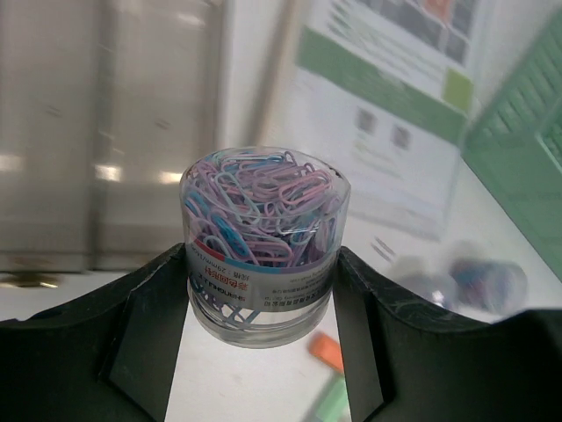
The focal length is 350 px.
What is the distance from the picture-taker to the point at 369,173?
0.34 meters

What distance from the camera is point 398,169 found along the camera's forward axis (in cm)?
34.9

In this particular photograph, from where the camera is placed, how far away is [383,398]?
0.258 feet

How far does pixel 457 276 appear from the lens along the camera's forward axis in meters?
0.40

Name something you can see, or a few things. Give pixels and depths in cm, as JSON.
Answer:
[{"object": "tray", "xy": [89, 132], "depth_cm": 27.1}]

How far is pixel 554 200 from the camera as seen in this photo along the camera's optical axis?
36.0 cm

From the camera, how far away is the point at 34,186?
0.854 feet

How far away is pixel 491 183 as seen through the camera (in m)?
0.40

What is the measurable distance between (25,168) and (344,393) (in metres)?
0.34

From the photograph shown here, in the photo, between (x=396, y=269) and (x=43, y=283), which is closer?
(x=43, y=283)

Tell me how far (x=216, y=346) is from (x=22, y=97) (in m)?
0.26

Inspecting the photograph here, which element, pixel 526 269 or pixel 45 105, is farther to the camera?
pixel 526 269

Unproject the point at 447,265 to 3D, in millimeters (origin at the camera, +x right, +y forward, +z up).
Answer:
(201, 398, -60)

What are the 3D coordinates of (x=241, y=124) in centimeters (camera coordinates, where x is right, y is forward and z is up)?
(-3.0, 31.0, 8.1)

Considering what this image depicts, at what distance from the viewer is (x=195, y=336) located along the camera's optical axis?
1.005ft

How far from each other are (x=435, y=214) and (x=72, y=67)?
0.37 m

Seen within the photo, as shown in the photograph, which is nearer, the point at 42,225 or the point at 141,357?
the point at 141,357

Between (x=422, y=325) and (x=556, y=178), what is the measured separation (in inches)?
14.69
